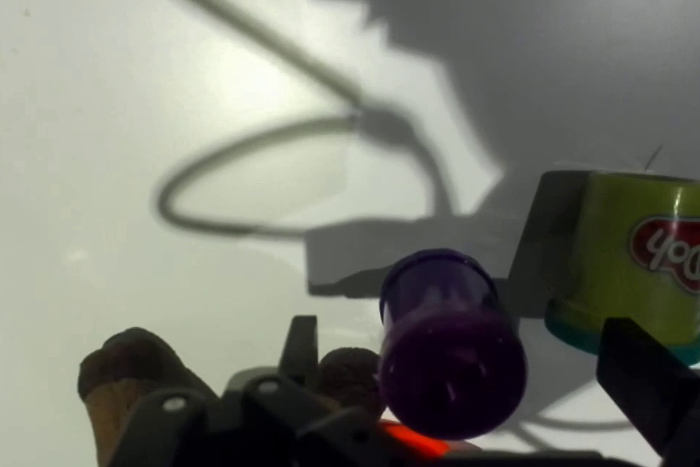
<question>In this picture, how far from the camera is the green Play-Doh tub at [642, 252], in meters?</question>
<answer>Roughly 0.162 meters.</answer>
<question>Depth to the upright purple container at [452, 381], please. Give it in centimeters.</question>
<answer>Roughly 16.4 centimeters.</answer>
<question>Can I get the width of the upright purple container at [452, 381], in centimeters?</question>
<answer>Roughly 4.3 centimeters.</answer>
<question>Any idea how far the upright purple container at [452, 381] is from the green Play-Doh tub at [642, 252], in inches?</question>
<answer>Roughly 2.8 inches.</answer>
